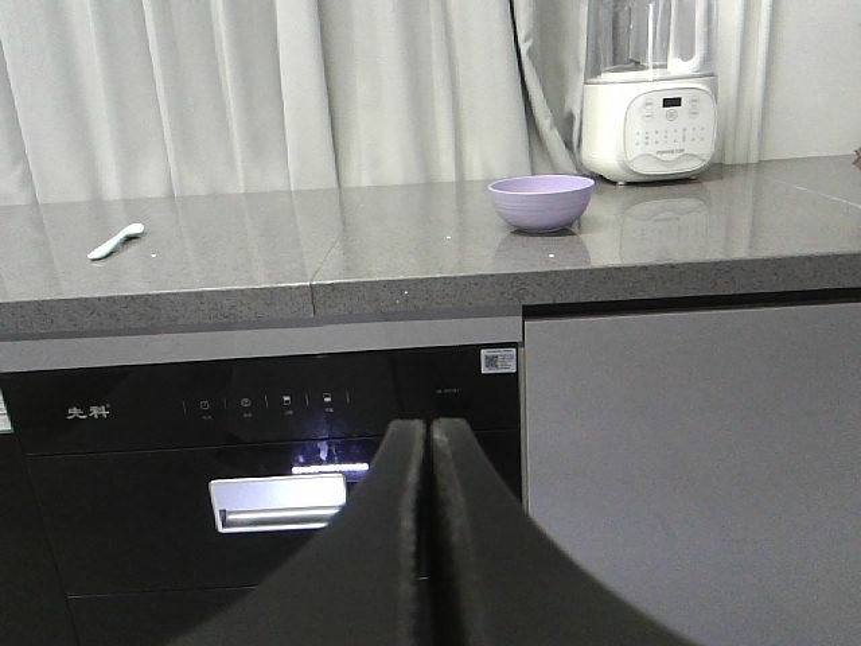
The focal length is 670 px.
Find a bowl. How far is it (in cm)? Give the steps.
Pixel: (536, 202)
Edge pixels: (494, 203), (587, 203)
Apparent span = 587 - 494 = 93 px
Physical span ≈ 11.4 cm
Depth = focal length * physical span / apparent span = 670 * 11.4 / 93 = 82.1 cm
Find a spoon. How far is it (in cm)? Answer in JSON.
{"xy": [136, 229], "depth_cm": 99.3}
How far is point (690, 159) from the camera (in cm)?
110.6
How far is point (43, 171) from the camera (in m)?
1.34
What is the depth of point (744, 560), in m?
0.85
